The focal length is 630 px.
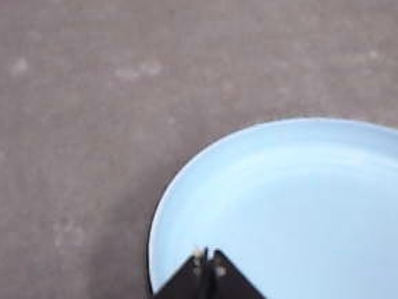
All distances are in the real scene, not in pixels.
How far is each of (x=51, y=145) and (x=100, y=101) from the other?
49 mm

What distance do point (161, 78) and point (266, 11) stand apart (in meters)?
0.131

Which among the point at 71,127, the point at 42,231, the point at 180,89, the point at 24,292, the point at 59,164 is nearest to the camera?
the point at 24,292

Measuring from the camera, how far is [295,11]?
51.3 centimetres

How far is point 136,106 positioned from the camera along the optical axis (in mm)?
400

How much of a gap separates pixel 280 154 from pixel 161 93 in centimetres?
9.7

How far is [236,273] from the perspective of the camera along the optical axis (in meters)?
0.116

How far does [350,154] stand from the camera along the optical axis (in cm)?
36.8

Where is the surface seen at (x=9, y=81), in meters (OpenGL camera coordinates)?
(-0.121, 0.043, -0.404)

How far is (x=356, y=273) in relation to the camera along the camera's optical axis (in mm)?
314

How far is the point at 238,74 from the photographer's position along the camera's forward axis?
0.438m

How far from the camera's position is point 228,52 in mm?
458

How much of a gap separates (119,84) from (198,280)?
1.028 ft

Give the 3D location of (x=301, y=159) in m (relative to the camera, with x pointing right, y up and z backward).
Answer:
(0.059, -0.006, -0.363)

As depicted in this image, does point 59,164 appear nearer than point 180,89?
Yes

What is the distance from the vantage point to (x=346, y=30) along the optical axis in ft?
1.635

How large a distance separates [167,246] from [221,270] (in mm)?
181

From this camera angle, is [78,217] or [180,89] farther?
[180,89]

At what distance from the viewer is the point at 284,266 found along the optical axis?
0.312 meters

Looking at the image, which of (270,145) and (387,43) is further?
(387,43)

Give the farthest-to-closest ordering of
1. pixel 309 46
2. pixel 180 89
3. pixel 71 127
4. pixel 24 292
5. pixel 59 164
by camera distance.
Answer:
pixel 309 46 > pixel 180 89 > pixel 71 127 > pixel 59 164 > pixel 24 292

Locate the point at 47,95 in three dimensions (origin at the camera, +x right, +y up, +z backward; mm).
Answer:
(-95, 34, -399)

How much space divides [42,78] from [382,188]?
223mm
